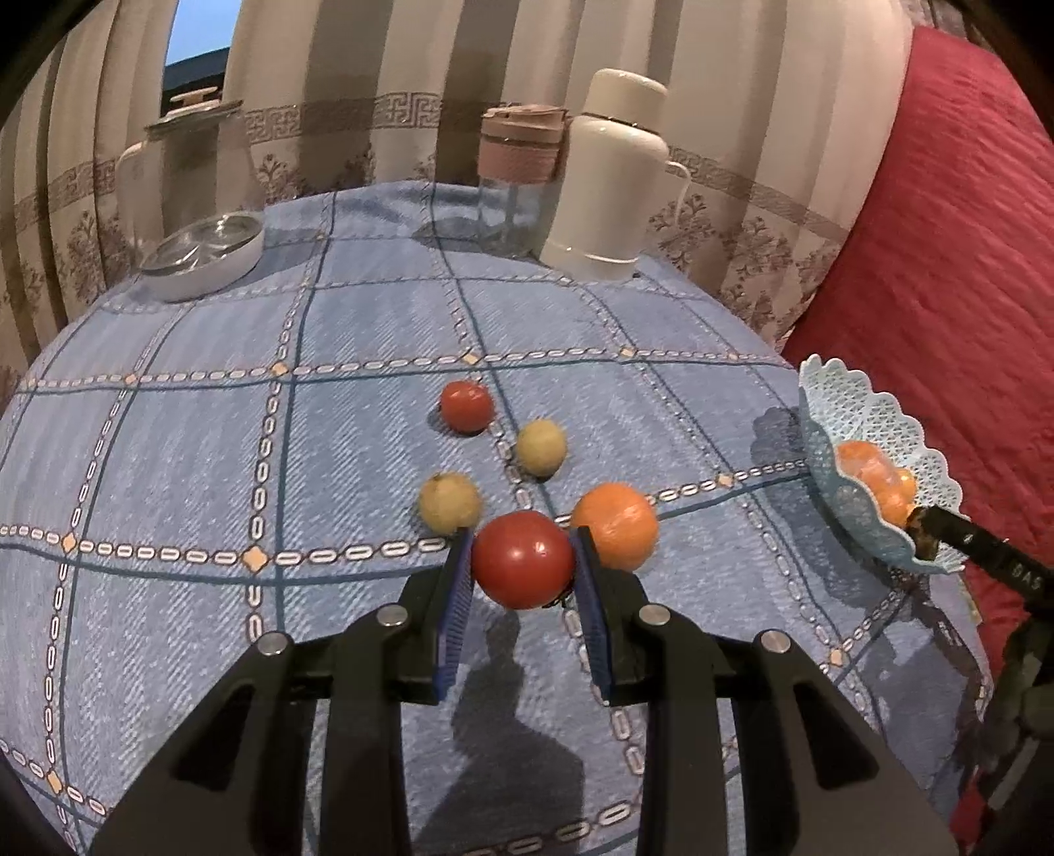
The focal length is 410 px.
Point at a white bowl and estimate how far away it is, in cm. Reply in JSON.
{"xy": [840, 408], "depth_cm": 28.7}
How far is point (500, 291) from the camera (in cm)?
33.8
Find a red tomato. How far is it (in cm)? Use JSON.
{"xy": [521, 554], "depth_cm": 10.5}
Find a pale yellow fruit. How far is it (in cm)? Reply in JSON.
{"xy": [448, 500], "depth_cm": 16.0}
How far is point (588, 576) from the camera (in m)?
0.095
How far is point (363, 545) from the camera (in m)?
0.158
